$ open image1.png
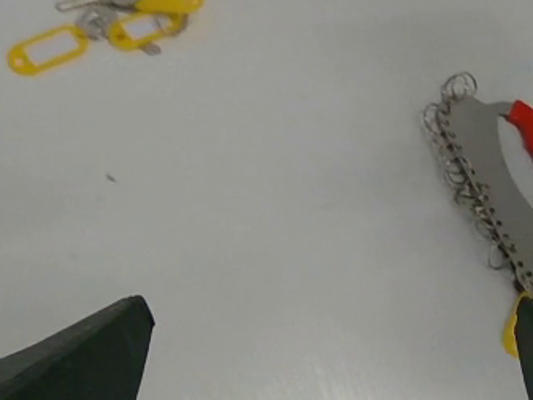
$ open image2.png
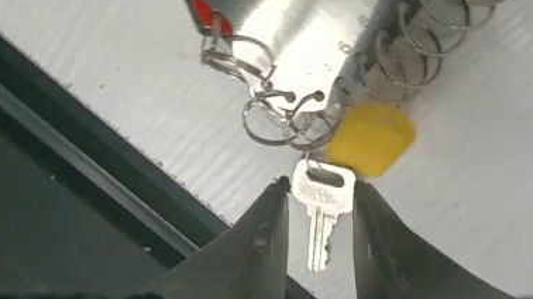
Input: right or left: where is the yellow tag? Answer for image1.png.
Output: left
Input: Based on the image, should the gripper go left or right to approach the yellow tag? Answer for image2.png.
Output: right
